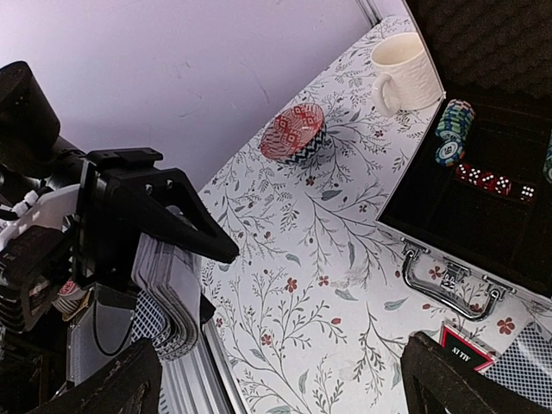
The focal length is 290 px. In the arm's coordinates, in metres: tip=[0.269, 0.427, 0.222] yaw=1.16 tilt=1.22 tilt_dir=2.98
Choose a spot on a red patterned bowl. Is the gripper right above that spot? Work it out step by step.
Red patterned bowl: pixel (294, 137)
Spot straight below the gripper: (407, 378)
Error right in the image ~ -0.087 m
Error up in the image ~ 0.393 m
Image right, in the arm's axes = (cos(yaw), sin(yaw)) = (cos(1.16), sin(1.16)) = (0.399, 0.917)
Image up, in the arm's axes = (-sin(yaw), cos(yaw)) = (-0.917, 0.399)
Move = error right * image right + error up * image up = -0.087 * (0.399, 0.917) + 0.393 * (-0.917, 0.399) = (-0.395, 0.077) m
New position = tip + move = (0.269, 0.427) + (-0.395, 0.077) = (-0.126, 0.504) m
Length of the move = sqrt((-0.395)**2 + 0.077**2) = 0.402 m
Lined up (within 0.02 m)? 0.402 >= 0.02, so no
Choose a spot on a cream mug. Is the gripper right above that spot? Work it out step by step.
Cream mug: pixel (405, 85)
Spot straight below the gripper: (407, 378)
Error right in the image ~ 0.113 m
Error up in the image ~ 0.334 m
Image right, in the arm's axes = (cos(yaw), sin(yaw)) = (cos(1.16), sin(1.16)) = (0.399, 0.917)
Image up, in the arm's axes = (-sin(yaw), cos(yaw)) = (-0.917, 0.399)
Move = error right * image right + error up * image up = 0.113 * (0.399, 0.917) + 0.334 * (-0.917, 0.399) = (-0.261, 0.237) m
New position = tip + move = (0.269, 0.427) + (-0.261, 0.237) = (0.008, 0.664) m
Length of the move = sqrt((-0.261)**2 + 0.237**2) = 0.353 m
Lined up (within 0.02 m)? 0.353 >= 0.02, so no
